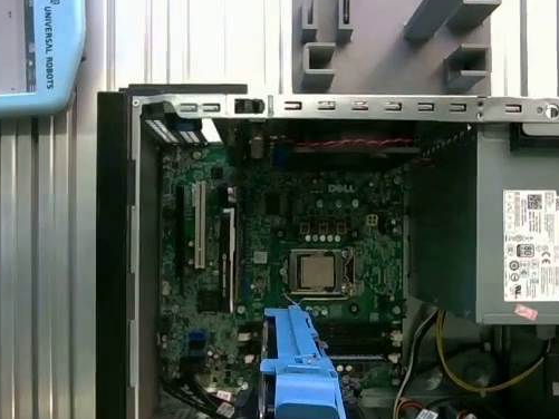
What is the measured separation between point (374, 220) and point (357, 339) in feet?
0.392

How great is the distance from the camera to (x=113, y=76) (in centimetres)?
46.4

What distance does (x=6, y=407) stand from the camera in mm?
442

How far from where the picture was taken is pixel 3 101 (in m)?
0.422

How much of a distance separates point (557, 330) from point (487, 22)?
0.318 m

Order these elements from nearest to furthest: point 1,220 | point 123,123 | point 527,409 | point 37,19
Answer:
point 123,123 → point 527,409 → point 37,19 → point 1,220

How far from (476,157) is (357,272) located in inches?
6.91

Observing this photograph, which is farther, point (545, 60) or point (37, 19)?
point (545, 60)

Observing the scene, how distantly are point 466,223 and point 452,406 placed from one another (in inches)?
8.00

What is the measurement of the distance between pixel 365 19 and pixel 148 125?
0.857ft

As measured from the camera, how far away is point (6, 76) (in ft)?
1.406

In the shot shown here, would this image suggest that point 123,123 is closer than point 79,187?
Yes

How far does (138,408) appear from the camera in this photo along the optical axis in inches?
11.23

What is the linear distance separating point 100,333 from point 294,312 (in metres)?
0.134

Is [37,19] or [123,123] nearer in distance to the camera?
[123,123]

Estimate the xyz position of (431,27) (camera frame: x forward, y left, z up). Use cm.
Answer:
(44.6, -14.9, 17.9)

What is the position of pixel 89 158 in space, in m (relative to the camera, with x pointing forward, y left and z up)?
(0.457, 0.198, 0.053)

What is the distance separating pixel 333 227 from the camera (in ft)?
1.456

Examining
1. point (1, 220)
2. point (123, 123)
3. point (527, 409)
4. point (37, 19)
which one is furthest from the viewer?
point (1, 220)

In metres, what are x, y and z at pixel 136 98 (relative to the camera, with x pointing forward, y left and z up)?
(0.296, 0.096, 0.074)

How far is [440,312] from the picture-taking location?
42.6 cm

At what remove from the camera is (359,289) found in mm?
442

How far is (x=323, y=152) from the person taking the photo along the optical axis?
30.8 centimetres
